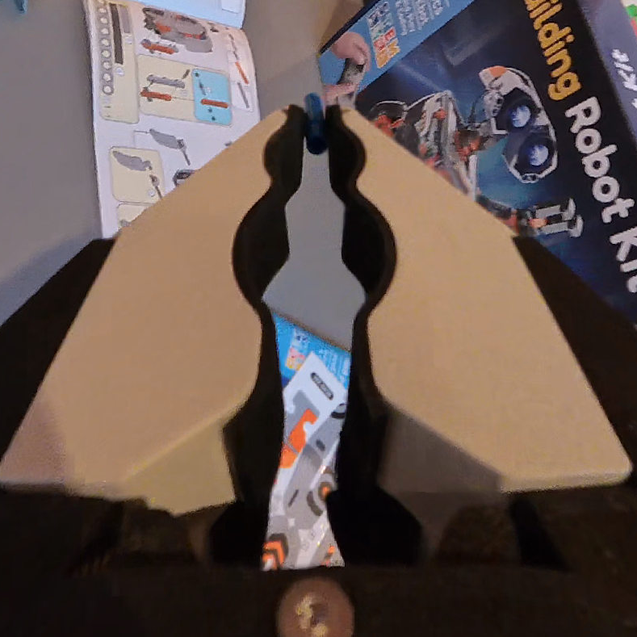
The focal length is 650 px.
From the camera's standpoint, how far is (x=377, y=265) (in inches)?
3.86

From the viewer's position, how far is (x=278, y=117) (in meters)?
0.120

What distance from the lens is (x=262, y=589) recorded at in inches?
2.31

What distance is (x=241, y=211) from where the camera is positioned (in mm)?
100

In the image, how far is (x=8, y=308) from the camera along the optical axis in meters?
0.331

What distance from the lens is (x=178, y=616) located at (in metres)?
0.058

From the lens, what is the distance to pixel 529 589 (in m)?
0.058
